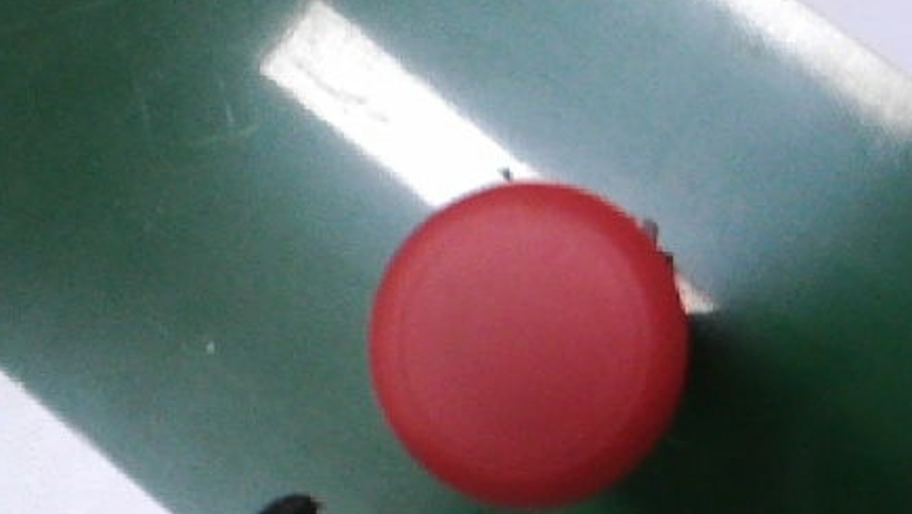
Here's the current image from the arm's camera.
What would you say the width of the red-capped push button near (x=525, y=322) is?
Roughly 3.5 centimeters
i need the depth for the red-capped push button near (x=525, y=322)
Roughly 11.1 centimeters
